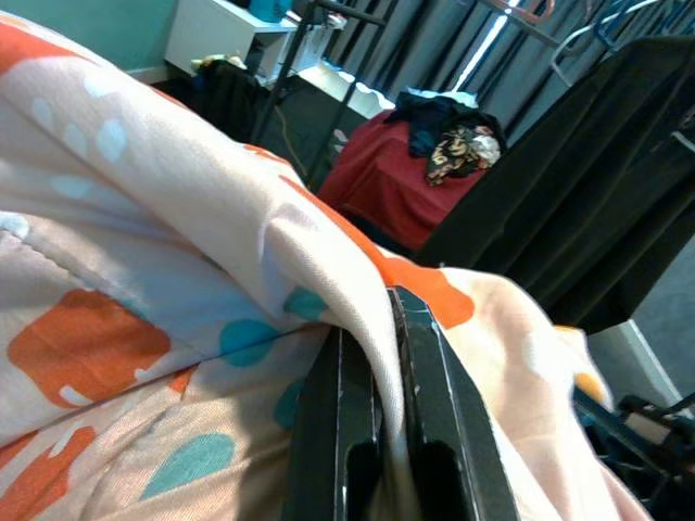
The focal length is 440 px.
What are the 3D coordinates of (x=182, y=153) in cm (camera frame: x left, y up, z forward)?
(3.1, 1.9, 8.1)

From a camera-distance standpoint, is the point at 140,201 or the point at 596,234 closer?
the point at 140,201

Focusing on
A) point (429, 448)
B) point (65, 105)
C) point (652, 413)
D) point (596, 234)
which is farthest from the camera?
point (596, 234)

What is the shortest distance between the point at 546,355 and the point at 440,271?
40 millimetres

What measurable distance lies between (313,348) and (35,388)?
0.211ft

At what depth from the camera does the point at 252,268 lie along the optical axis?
3.39 inches

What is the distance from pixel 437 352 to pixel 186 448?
5.3 cm

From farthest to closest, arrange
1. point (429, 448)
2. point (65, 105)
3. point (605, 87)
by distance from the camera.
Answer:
point (605, 87) > point (65, 105) > point (429, 448)

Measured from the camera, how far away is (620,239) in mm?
611

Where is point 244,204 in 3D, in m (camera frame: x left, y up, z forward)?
(0.019, 0.010, 0.078)

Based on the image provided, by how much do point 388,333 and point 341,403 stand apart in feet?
0.046

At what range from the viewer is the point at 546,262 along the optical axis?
0.594 meters

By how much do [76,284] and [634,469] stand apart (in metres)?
0.183

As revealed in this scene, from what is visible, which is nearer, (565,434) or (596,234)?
(565,434)

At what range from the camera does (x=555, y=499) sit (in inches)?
3.48

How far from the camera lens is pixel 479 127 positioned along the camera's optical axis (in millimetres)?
1157

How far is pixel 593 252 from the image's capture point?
612 millimetres

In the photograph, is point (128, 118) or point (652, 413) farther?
point (652, 413)

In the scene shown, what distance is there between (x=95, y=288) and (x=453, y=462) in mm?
85

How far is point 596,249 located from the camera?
610mm

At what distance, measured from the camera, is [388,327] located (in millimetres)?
77

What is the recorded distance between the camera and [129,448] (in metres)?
0.091

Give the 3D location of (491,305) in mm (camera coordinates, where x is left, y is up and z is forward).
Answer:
(-42, -14, 132)
